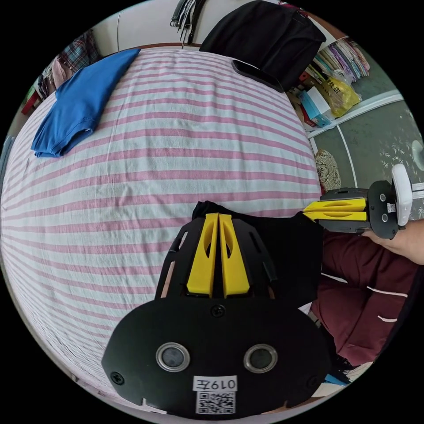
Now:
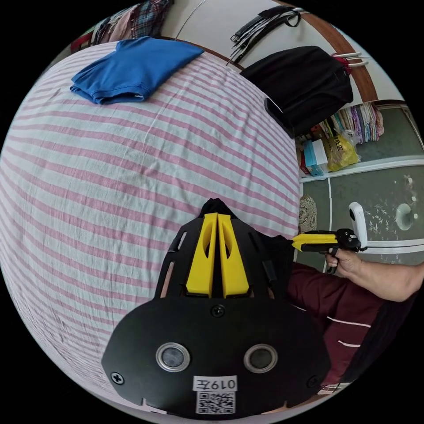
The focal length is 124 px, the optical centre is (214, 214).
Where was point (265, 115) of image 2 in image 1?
[237, 77]
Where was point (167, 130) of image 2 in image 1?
[124, 147]
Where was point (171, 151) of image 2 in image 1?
[136, 168]
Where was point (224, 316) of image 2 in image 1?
on the gripper
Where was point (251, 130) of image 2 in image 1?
[225, 99]
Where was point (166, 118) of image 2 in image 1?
[120, 135]
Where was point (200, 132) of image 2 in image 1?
[160, 131]
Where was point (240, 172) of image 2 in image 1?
[228, 156]
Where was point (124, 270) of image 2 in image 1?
[139, 298]
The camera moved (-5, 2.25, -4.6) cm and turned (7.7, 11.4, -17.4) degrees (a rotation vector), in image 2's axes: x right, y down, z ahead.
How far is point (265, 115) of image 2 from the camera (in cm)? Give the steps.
Same point in image 1: (237, 77)
Lens distortion: too large to triangulate
Estimated depth ≈ 31.9 cm
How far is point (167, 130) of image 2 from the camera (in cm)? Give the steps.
Same point in image 1: (124, 147)
Lens distortion: too large to triangulate
Estimated depth ≈ 18.3 cm
